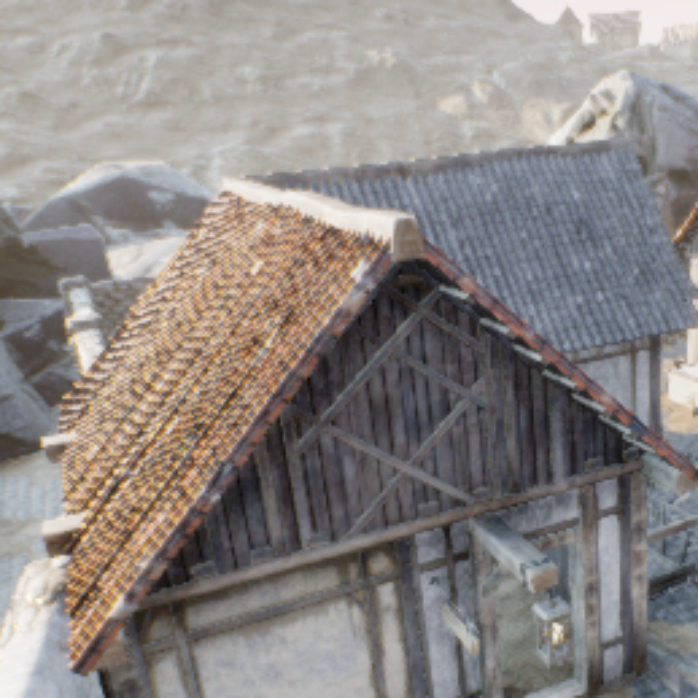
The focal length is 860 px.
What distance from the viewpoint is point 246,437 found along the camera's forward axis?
23.1 feet

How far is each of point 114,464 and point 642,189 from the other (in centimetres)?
1086

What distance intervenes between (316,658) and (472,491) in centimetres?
231

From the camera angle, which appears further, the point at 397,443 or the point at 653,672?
the point at 653,672

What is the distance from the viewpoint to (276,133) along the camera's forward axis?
68.4 metres

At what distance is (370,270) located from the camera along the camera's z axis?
23.1 ft

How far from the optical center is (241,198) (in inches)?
505

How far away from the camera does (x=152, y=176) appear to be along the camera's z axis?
35672 millimetres

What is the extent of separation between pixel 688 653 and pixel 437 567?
13.5 feet

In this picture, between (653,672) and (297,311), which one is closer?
(297,311)

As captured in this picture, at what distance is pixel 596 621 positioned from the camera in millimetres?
9566

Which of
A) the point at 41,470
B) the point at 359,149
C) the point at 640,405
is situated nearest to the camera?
the point at 640,405

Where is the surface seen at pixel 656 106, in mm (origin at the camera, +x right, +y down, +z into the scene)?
(9219, -7208, 25185)

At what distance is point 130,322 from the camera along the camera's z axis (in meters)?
13.8

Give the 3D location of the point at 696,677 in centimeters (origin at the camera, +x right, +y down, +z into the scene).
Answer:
(431, 409, 983)

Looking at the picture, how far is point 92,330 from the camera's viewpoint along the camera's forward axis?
764 inches

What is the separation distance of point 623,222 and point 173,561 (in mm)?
10816

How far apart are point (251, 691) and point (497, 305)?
449 centimetres

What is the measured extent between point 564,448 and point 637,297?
689cm

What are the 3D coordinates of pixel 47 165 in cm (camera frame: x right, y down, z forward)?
(-1711, -1050, 5660)

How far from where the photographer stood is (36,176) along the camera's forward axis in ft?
181

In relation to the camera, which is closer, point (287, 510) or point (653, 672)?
point (287, 510)

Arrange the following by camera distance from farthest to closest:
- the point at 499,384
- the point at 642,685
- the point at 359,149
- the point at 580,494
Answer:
the point at 359,149 → the point at 642,685 → the point at 580,494 → the point at 499,384
